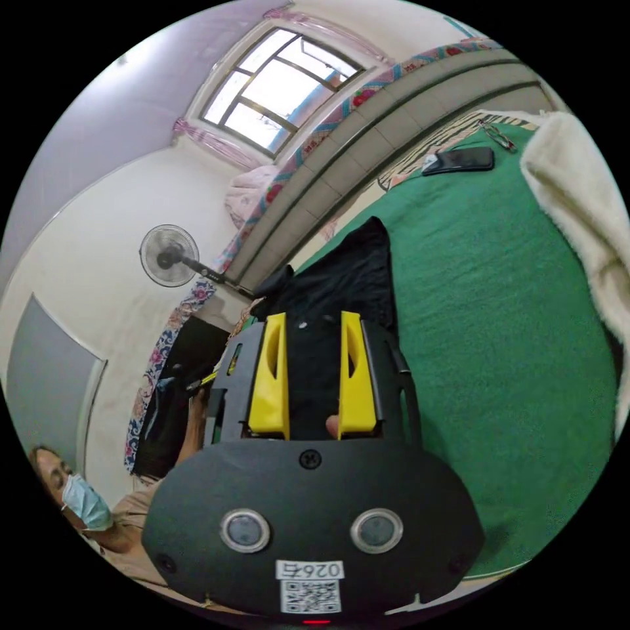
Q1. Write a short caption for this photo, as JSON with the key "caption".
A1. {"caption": "A gripper with yellow jaws reaches over black fabric on a green surface"}

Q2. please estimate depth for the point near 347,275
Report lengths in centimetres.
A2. 44 cm

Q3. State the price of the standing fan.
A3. Can't tell from the photo

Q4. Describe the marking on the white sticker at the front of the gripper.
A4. A QR code with printed characters above it

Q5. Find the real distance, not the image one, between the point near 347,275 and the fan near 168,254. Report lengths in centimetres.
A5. 136 cm

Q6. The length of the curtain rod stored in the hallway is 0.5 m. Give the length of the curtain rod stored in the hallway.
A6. 0.5 m

